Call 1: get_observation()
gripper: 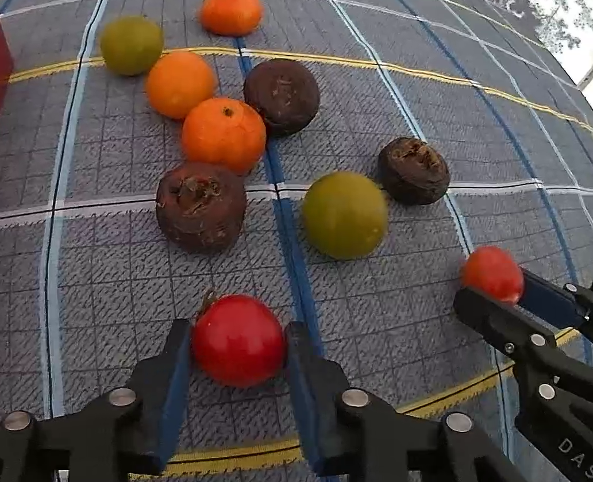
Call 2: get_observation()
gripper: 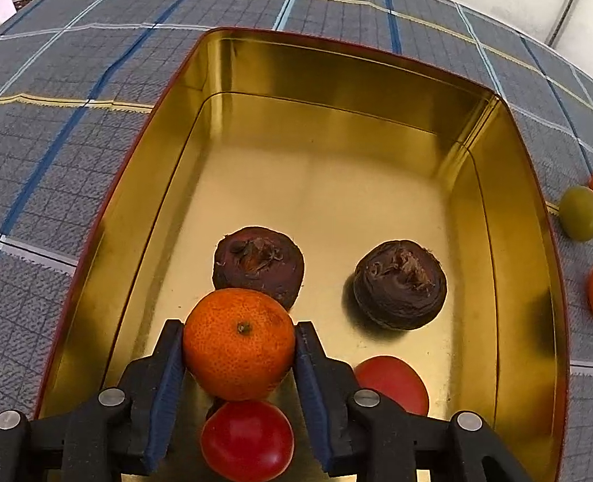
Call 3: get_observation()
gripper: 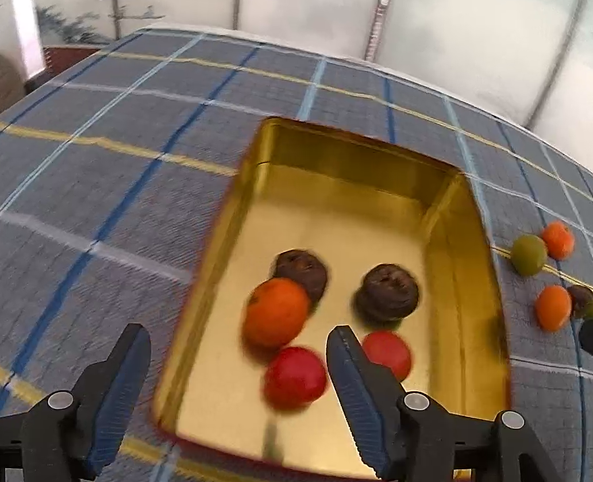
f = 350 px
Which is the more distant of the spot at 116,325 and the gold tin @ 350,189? The gold tin @ 350,189
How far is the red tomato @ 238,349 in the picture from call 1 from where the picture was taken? 0.105 m
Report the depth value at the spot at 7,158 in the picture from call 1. 0.130 m
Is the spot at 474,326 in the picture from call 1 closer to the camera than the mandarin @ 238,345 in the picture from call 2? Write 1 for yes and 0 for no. 0
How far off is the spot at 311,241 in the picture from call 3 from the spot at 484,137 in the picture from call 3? 0.357 m
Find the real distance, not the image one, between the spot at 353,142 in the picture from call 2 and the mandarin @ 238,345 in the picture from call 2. 0.140 m
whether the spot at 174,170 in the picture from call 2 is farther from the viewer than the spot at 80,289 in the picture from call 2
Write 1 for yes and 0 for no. 1
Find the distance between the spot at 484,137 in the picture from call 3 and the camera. 0.445 m
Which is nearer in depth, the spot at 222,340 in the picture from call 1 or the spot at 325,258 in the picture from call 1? The spot at 222,340 in the picture from call 1
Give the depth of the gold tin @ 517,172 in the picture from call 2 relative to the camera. 0.155 m
